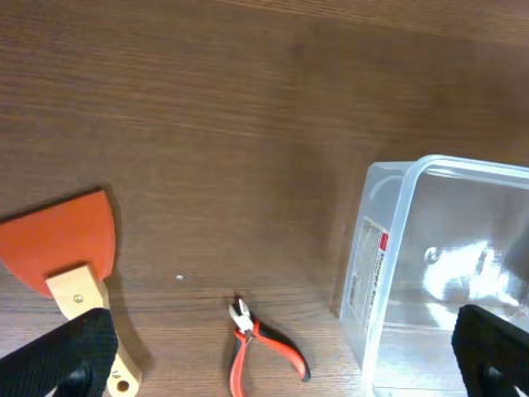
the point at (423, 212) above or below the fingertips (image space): Above
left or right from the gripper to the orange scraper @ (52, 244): Left
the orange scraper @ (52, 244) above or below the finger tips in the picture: Above
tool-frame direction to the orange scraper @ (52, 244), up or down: Down
